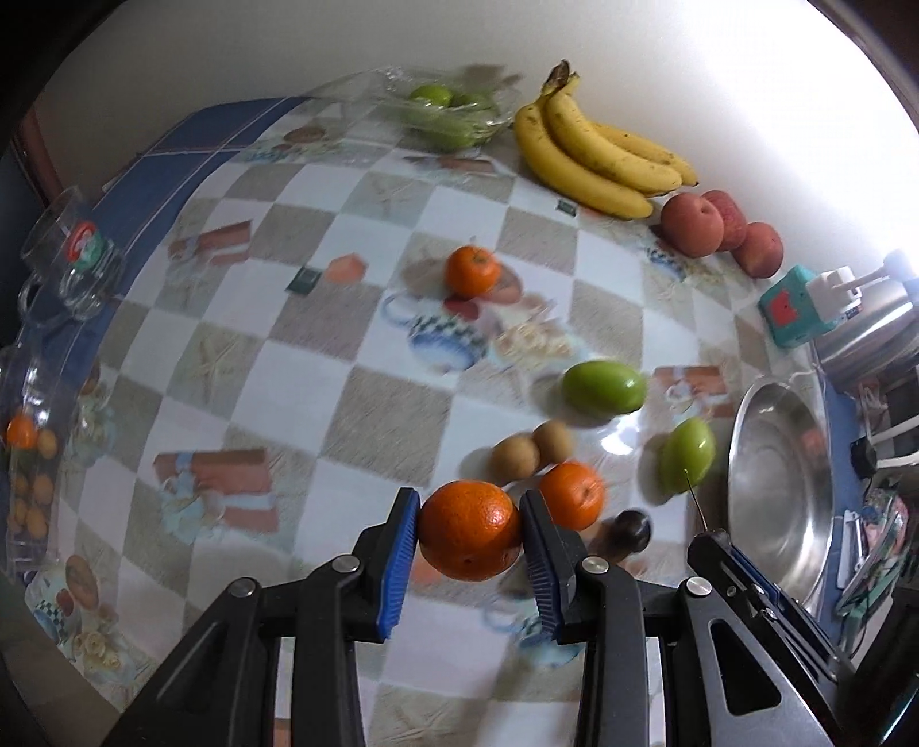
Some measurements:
If the two objects were actually the same size, which would look bigger in the image, the orange @ (470, 530) or the green fruit @ (595, 387)?
[A] the green fruit
[B] the orange
[B]
Where should a highlight box go to cover the steel bowl @ (761, 491), right or left?
[A] right
[B] left
[A]
When painting this scene from back to front, would the orange @ (470, 530) be painted before the green fruit @ (595, 387)?
[A] yes
[B] no
[B]
